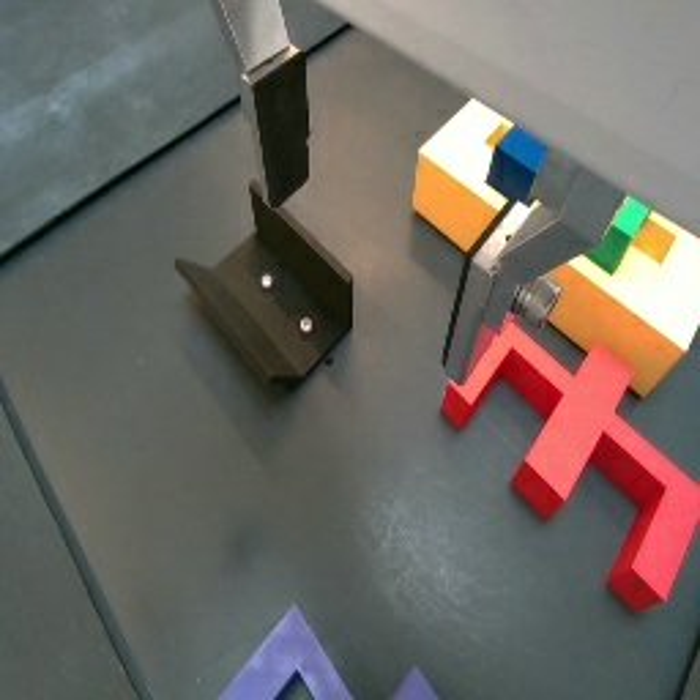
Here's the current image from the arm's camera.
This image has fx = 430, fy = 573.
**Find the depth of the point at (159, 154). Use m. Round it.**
Around 0.46 m.

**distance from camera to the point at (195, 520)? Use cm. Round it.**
Looks like 29 cm.

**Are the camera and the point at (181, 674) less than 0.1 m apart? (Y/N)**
N

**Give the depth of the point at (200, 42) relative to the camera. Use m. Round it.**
The point at (200, 42) sits about 0.47 m away.

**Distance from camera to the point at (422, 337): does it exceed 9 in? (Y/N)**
Y

